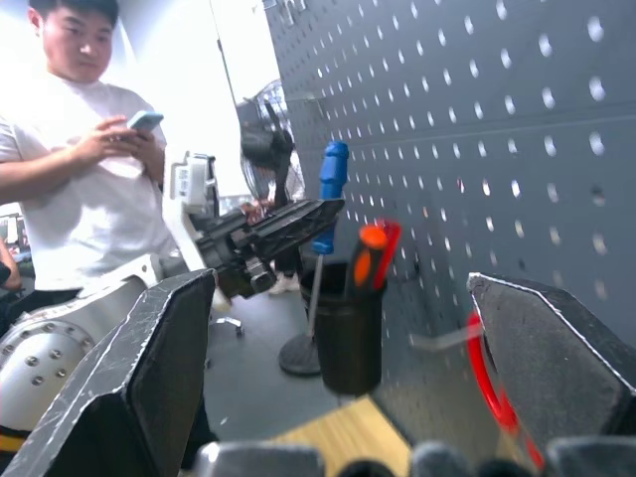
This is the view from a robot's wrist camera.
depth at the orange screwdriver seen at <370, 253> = 32 centimeters.
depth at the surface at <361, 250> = 32 centimeters.
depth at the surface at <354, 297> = 34 centimeters.
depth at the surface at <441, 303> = 34 centimeters.
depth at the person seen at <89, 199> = 93 centimeters.
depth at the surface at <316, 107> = 46 centimeters.
